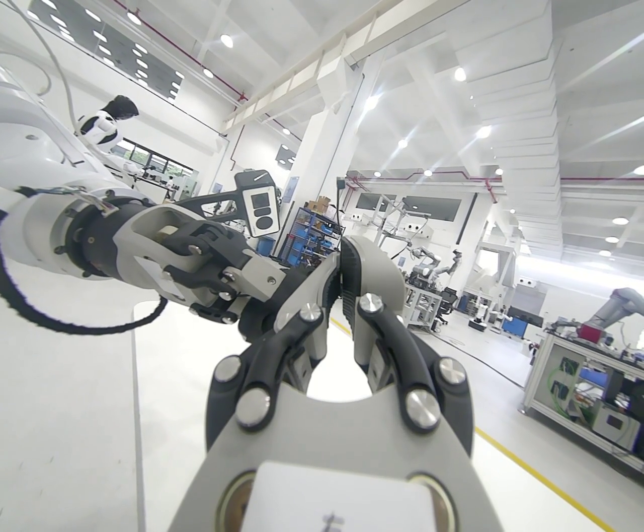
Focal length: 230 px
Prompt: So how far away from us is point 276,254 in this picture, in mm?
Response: 5328 mm

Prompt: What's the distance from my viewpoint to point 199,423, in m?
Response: 0.294 m

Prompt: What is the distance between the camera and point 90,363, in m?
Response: 0.322 m

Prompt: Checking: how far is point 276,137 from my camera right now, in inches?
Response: 300.8 in

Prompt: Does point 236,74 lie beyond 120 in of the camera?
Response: yes

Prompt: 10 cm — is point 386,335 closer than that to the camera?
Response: yes

